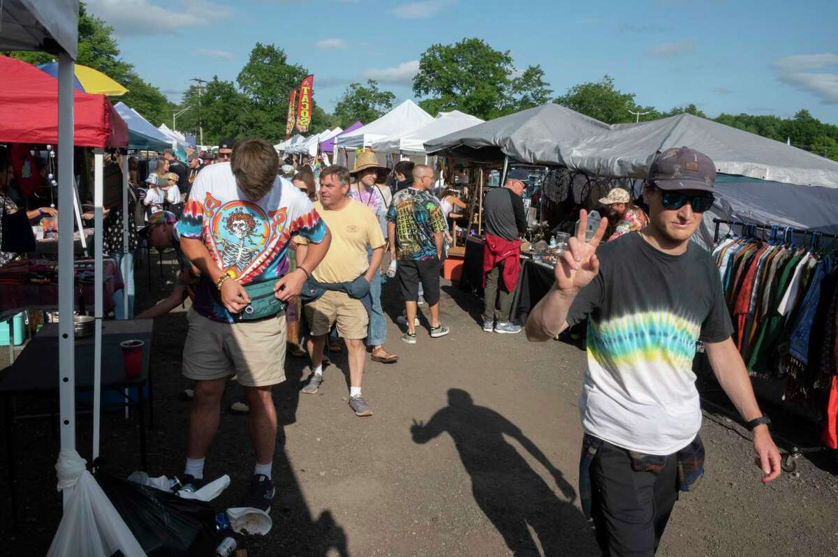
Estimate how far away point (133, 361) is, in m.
3.455
